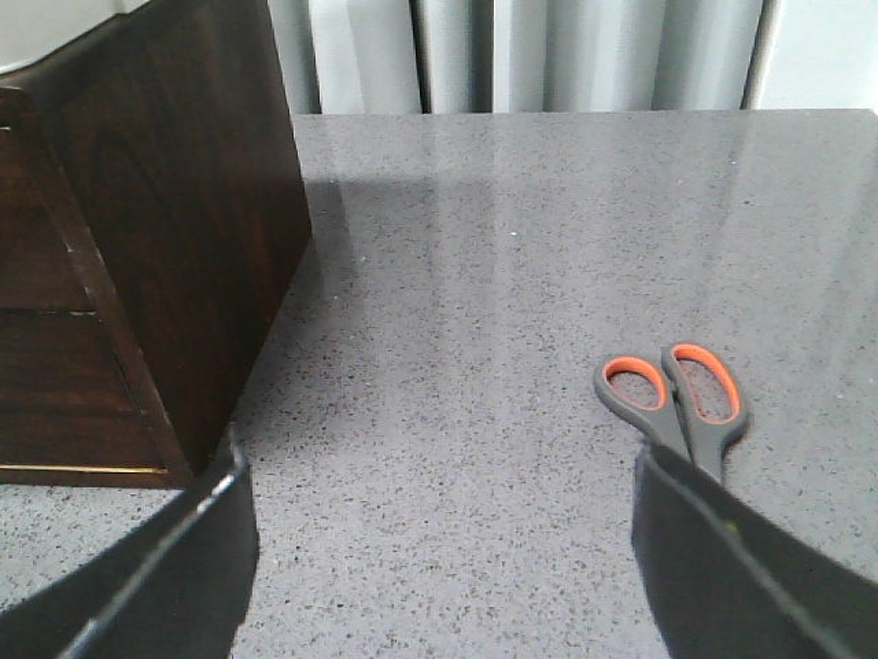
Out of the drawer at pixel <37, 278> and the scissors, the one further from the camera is the scissors.
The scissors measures 0.077 m across.
